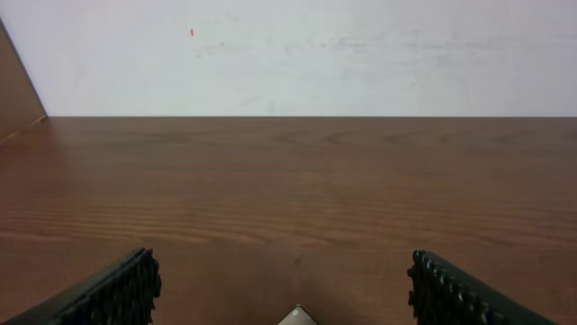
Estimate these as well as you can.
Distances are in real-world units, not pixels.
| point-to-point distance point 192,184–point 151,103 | 289 millimetres |
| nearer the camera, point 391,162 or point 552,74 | point 391,162 |
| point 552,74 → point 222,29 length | 641 millimetres |
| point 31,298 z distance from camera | 266 millimetres |
